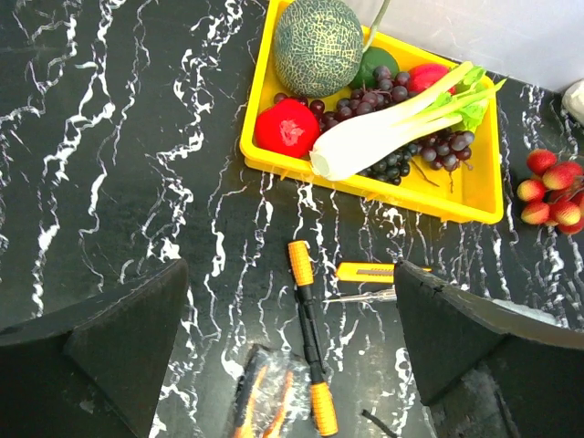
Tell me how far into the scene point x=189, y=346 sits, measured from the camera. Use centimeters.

about 38.1 cm

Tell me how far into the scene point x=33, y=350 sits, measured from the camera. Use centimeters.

about 6.2 cm

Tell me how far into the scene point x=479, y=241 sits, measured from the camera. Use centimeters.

about 54.6 cm

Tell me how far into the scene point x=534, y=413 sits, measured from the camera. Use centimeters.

about 6.5 cm

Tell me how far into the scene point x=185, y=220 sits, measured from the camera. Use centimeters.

about 41.5 cm

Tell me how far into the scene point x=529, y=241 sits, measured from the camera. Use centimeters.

about 58.0 cm

